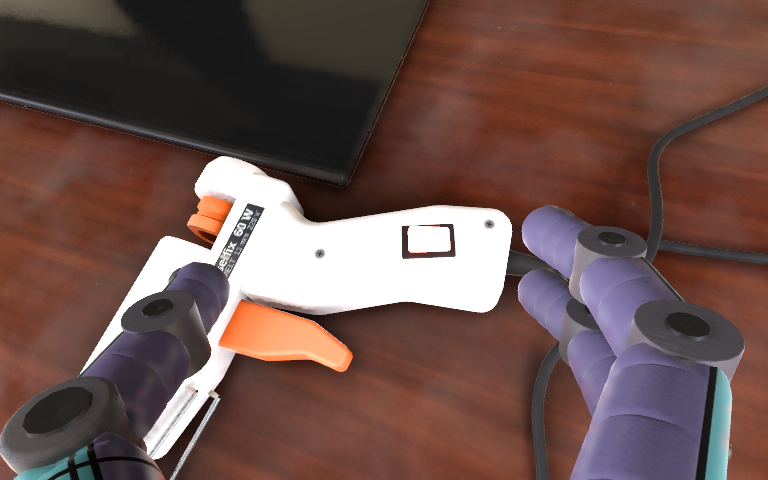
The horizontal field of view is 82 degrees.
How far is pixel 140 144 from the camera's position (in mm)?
273

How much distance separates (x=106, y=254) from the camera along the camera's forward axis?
9.54 inches

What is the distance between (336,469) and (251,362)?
0.061m

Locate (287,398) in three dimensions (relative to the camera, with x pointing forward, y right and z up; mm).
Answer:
(198, -43, -70)

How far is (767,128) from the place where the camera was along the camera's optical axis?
0.222 meters

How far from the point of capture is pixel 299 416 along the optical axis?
194 mm

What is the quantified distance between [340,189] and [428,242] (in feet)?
0.253

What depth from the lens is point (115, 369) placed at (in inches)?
2.58

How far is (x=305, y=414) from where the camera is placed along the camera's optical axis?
0.636 feet

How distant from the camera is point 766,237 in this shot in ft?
0.655

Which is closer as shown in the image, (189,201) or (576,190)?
(576,190)

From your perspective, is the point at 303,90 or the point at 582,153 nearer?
the point at 582,153

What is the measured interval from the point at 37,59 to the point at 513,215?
0.330 meters

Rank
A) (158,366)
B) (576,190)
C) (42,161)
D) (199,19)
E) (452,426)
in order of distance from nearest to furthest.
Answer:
1. (158,366)
2. (452,426)
3. (576,190)
4. (42,161)
5. (199,19)

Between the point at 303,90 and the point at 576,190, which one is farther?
the point at 303,90

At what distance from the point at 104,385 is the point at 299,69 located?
0.239m

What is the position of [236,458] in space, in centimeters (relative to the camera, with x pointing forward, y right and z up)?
(19.0, -6.3, -9.3)

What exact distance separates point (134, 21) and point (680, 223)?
0.355 m

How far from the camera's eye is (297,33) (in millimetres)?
280

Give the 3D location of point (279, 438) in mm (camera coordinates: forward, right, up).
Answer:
(191, -45, -85)

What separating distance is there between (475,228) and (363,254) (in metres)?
0.048

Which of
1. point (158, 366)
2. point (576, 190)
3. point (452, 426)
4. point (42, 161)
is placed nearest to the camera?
point (158, 366)

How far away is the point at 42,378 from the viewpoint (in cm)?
21.7
